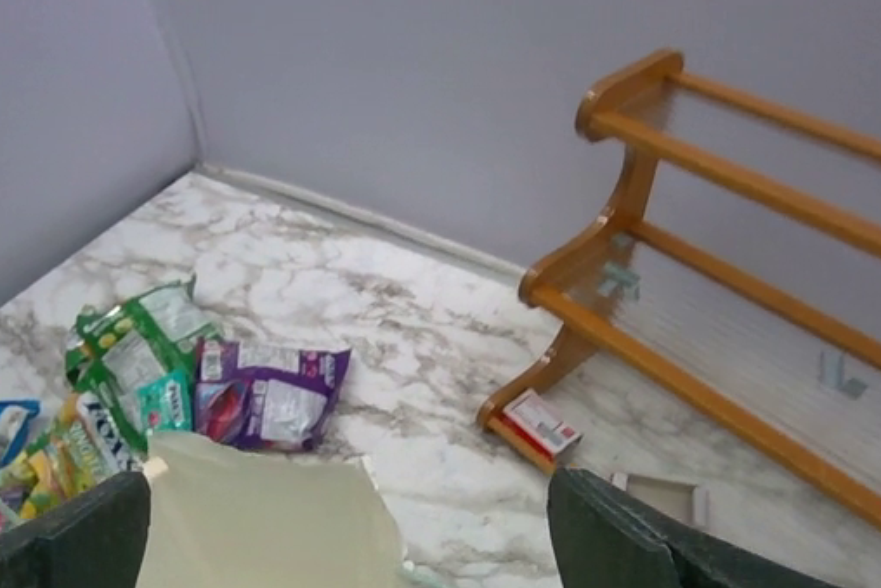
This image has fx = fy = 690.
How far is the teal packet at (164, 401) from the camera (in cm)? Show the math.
True size ≈ 4.9 cm
Edge pixels: (139, 404), (189, 400)
Size in pixels = √((189 − 139)² + (404 − 400)²) = 50 px
Depth = focal length × true size / size in pixels = 690 × 4.9 / 50 = 67.6 cm
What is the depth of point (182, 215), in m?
0.928
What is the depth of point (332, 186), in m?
0.923
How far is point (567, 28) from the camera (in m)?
0.606
